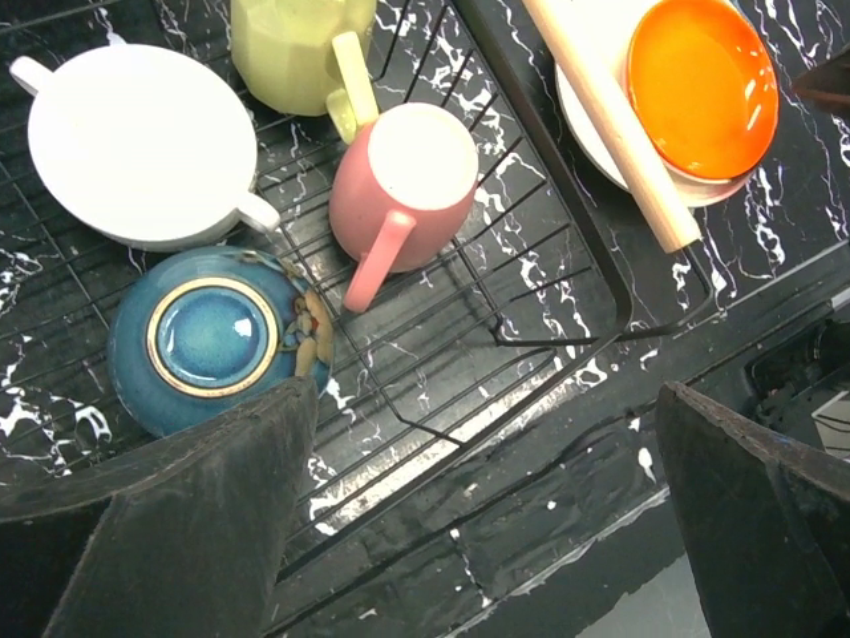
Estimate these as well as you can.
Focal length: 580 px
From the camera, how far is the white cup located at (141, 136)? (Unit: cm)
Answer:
~29.7 centimeters
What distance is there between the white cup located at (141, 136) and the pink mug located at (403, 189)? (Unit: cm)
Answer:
~14.2 centimeters
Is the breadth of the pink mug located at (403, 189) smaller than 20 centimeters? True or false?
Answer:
true
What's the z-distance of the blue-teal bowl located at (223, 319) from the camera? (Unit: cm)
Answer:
~28.7 centimeters
